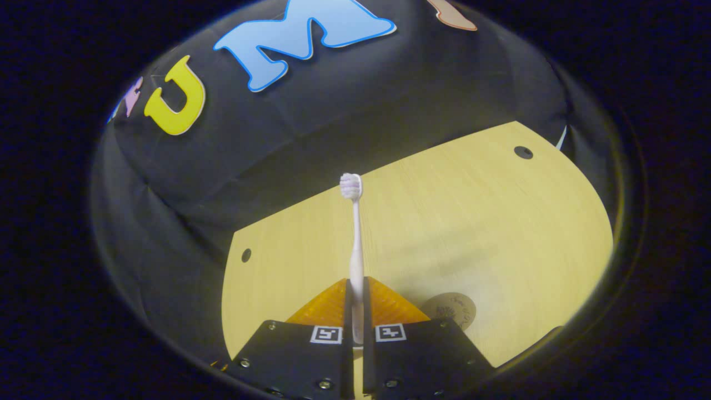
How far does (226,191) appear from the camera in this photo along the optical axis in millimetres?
545

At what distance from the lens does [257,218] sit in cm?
69.6

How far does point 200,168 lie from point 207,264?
0.544 meters

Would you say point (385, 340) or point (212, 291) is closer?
point (385, 340)

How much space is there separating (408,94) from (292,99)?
0.256 metres

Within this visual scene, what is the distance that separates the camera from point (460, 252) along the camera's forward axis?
27.3 cm

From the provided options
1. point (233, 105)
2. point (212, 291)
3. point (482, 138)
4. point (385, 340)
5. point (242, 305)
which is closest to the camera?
point (385, 340)

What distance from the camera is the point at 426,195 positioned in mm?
374

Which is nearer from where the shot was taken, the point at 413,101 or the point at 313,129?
the point at 413,101

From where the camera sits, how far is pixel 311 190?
0.574 meters

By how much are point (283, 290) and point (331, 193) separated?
0.339 metres

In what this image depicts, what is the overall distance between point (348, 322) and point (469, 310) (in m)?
0.248

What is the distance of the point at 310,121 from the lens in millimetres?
368

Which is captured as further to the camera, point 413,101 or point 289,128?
point 289,128

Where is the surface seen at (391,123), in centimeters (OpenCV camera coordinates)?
(10.0, -25.5, 37.8)

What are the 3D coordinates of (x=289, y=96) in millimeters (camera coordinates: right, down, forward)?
(-132, -301, 303)

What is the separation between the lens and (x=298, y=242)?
48.3 cm

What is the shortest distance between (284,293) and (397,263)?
0.928 feet

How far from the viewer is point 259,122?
35.3 cm

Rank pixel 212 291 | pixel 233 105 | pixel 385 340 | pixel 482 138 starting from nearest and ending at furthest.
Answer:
pixel 385 340, pixel 233 105, pixel 482 138, pixel 212 291

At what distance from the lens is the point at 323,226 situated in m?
0.475

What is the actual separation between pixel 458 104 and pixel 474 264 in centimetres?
41.9

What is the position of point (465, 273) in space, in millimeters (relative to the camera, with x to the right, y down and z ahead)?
(192, 105, 249)
